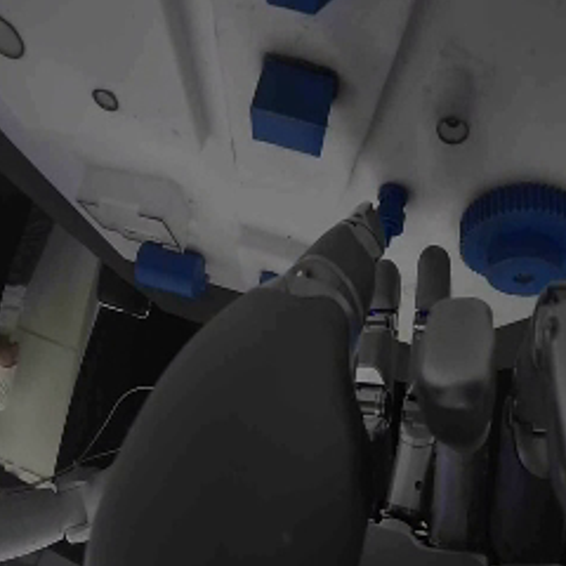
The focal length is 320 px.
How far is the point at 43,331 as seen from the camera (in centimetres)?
144.7

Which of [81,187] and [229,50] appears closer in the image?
[229,50]

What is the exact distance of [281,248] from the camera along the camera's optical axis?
20.3 cm

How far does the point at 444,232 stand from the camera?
142mm

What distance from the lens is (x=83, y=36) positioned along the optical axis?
0.293ft

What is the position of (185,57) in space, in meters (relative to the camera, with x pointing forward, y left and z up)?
(0.098, 0.033, 0.061)

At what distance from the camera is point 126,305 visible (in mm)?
1466

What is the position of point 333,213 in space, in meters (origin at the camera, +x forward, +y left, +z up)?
(0.160, -0.025, 0.028)

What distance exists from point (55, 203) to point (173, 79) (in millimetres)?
261

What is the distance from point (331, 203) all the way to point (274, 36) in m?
0.078

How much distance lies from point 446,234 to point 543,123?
72 mm

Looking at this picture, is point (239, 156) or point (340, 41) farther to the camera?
point (239, 156)

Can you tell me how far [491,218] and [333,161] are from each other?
0.207 feet

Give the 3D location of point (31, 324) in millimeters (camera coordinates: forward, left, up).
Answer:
(1434, 1348, -134)

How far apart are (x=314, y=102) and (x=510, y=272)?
93 millimetres

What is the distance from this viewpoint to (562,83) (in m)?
0.062

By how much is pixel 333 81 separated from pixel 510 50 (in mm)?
49

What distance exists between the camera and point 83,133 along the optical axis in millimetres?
142

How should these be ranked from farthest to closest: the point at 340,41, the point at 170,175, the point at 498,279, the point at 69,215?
the point at 69,215 > the point at 170,175 > the point at 498,279 > the point at 340,41

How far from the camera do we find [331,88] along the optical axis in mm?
85

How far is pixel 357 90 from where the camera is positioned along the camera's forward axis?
0.290ft

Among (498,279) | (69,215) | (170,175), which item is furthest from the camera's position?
(69,215)

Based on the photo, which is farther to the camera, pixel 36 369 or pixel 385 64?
pixel 36 369
